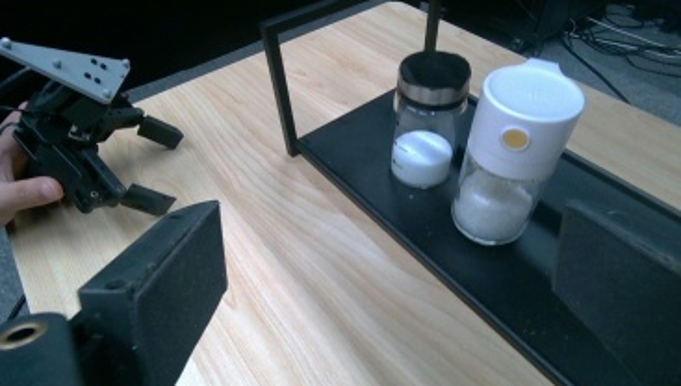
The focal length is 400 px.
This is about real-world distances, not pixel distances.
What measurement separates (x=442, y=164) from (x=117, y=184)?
0.273 meters

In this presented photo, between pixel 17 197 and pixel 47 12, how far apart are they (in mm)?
1057

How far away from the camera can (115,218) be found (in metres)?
0.375

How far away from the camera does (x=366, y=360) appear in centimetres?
27.9

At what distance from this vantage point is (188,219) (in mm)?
84

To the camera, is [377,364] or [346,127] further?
[346,127]

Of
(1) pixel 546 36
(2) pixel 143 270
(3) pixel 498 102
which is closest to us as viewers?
(2) pixel 143 270

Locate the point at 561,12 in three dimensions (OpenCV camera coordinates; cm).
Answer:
(90.8, -74.3, 162.1)

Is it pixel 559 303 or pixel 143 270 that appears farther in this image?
pixel 559 303

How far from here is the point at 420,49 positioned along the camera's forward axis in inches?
21.95

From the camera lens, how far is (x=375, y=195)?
361 mm

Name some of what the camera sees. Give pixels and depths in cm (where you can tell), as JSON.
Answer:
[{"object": "taller white-capped jar", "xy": [514, 154], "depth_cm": 24.2}, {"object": "rack", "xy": [514, 294], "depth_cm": 29.0}, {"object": "black-lidded glass jar", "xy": [429, 123]}]

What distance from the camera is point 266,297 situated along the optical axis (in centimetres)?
31.4

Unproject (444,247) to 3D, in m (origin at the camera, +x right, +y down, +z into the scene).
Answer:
(0.083, 0.044, 0.320)

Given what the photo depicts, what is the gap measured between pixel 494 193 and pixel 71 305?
1.085ft

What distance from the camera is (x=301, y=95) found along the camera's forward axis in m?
0.493

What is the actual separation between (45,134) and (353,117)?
0.274 meters

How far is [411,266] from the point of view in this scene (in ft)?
1.071
